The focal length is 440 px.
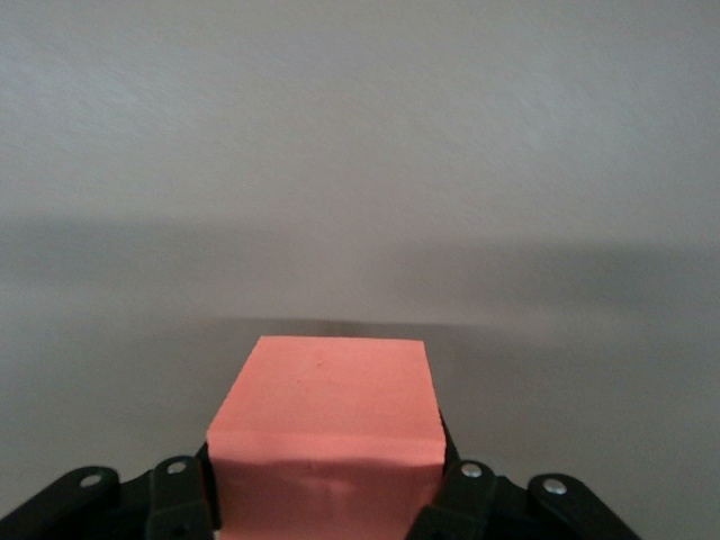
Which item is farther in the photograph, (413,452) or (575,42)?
(575,42)

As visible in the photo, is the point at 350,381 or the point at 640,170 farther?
the point at 640,170

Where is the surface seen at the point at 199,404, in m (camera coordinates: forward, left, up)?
(0.227, 0.086, -0.068)

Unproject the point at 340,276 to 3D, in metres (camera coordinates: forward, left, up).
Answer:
(0.215, 0.011, -0.001)

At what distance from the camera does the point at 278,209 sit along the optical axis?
0.679 feet

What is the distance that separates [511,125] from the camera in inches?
7.95

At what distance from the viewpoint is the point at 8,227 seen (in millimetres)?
205

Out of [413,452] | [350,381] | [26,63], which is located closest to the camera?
[413,452]

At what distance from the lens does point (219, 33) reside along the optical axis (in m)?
0.190

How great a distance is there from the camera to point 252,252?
0.691ft

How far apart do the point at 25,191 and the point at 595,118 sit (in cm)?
26.8

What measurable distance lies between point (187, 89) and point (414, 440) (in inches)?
6.95

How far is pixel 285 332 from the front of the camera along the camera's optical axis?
0.722 ft

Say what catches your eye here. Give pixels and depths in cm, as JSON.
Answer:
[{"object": "orange block", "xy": [326, 433], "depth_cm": 11.1}]

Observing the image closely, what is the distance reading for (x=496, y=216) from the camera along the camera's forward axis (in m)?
0.211

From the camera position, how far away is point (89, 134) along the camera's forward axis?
197 mm

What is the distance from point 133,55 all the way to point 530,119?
0.594 feet

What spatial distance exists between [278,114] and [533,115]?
0.118 m
